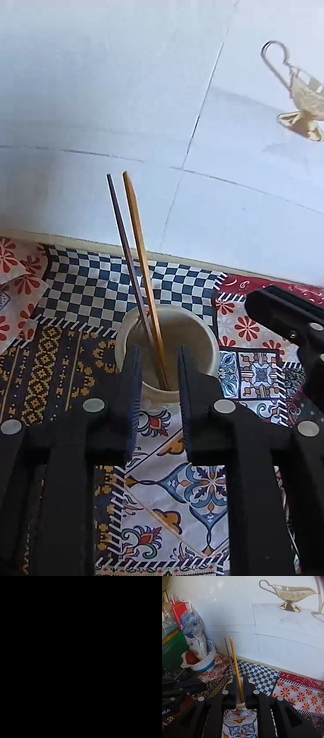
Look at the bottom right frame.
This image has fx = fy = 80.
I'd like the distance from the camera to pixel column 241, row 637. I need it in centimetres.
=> Approximately 27.6 centimetres
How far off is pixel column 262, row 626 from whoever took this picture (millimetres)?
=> Approximately 201 millimetres
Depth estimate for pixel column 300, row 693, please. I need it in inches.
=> Approximately 8.2 inches
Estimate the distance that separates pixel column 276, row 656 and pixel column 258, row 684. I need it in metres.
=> Approximately 0.128 metres
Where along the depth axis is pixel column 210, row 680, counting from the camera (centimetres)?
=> Approximately 32.7 centimetres
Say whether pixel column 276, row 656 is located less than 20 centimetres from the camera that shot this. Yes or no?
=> No
